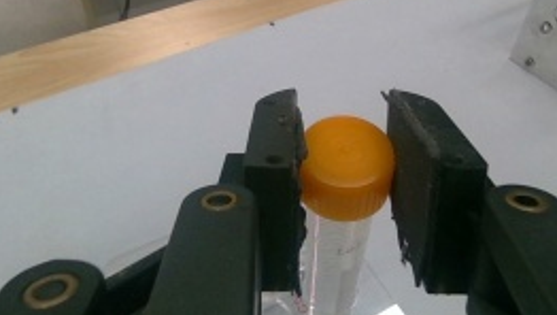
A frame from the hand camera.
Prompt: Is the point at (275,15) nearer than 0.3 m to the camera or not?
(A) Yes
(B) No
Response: B

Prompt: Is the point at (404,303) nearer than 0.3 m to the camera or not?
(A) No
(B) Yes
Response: B

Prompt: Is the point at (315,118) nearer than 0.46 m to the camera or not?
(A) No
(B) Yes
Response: B

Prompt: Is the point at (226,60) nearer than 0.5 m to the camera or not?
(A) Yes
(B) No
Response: A

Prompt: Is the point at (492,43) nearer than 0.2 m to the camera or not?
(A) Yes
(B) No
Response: B

